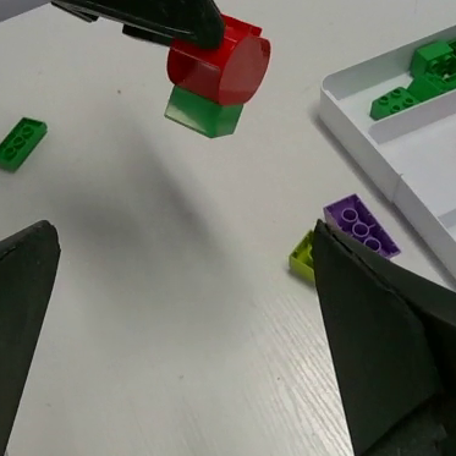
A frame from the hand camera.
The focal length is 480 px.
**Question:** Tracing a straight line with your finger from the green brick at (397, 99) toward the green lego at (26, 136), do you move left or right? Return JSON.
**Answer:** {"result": "left"}

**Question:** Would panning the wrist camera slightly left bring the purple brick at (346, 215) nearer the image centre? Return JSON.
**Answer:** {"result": "no"}

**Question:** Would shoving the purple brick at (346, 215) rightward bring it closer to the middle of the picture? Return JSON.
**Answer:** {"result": "no"}

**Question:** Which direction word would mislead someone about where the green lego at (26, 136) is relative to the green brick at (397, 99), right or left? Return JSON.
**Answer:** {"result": "right"}

